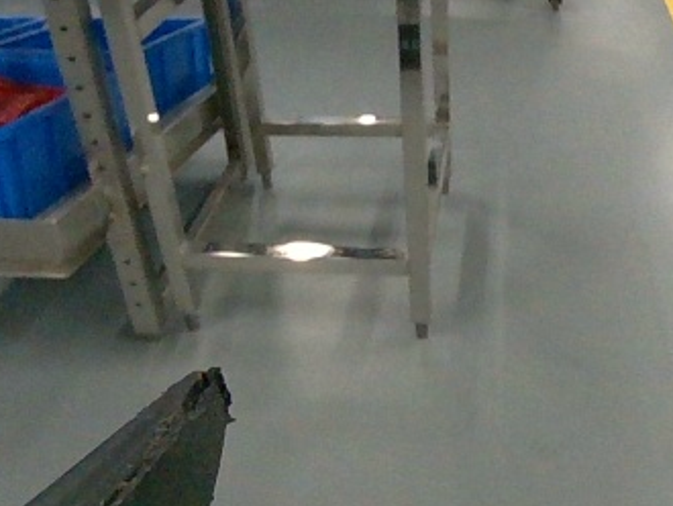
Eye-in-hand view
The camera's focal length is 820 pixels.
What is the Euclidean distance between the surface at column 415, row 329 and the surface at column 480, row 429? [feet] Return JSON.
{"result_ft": 1.0}

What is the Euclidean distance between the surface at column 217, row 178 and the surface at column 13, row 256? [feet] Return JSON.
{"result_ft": 2.8}

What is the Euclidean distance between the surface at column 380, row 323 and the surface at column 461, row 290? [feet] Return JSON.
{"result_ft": 0.6}

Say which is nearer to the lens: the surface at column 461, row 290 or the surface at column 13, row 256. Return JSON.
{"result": "surface at column 13, row 256"}

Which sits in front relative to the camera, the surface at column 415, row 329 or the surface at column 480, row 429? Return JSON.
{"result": "surface at column 480, row 429"}

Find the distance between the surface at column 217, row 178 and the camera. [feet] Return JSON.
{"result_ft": 7.4}

